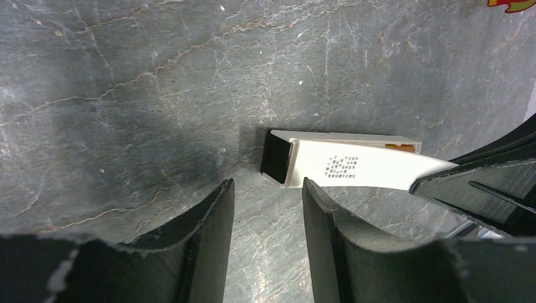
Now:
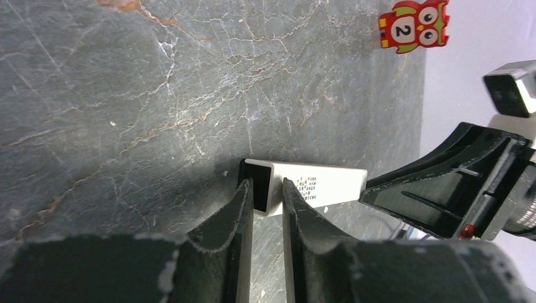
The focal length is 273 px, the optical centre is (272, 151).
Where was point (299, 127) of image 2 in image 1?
[375, 65]
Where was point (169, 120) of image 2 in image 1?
[262, 18]
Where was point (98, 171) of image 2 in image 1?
[207, 43]
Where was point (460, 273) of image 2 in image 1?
on the gripper
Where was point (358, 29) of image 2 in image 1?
out of view
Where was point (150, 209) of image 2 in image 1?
[237, 89]
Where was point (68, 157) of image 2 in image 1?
[190, 25]
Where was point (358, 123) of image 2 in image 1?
[441, 83]
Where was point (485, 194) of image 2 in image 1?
out of view
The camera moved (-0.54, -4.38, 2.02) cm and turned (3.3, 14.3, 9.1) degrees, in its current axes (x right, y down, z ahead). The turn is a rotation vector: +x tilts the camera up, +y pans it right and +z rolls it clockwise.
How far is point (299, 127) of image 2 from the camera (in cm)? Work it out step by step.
Match in image 1: (375, 65)
Lens distortion: small
Without the rotation = (375, 65) rotated by (-3.3, -14.3, -9.1) degrees = (289, 77)
Shift in y = 77 − 127 = -50 px
Pixels from centre = 77 − 151 = -74 px
Depth = (focal length × move down − pixels from centre × move ahead) / shift = (273 × (-4.38) − (-74) × 2.02) / (-50) = (-1195.74 − (-149.48)) / (-50) = -1046.26 / (-50) = 20.9 cm
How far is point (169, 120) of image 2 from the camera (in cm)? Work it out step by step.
Match in image 1: (262, 18)
Lens distortion: small
Without the rotation = (262, 18) rotated by (-3.3, -14.3, -9.1) degrees = (172, 40)
Shift in y = 40 − 120 = -80 px
Pixels from centre = 40 − 151 = -111 px
Depth = (focal length × move down − pixels from centre × move ahead) / shift = (273 × (-4.38) − (-111) × 2.02) / (-80) = (-1195.74 − (-224.22)) / (-80) = -971.52 / (-80) = 12.1 cm
